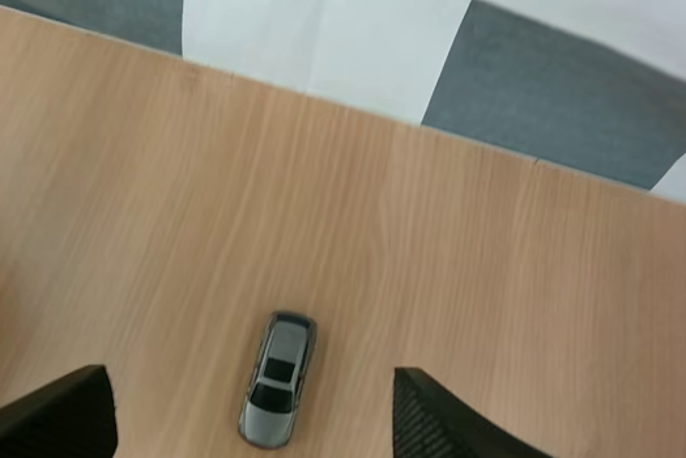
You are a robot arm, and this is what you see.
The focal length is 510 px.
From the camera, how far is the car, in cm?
About 24.2 centimeters.

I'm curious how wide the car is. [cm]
About 2.5 centimeters.

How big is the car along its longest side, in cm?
About 6.6 centimeters.

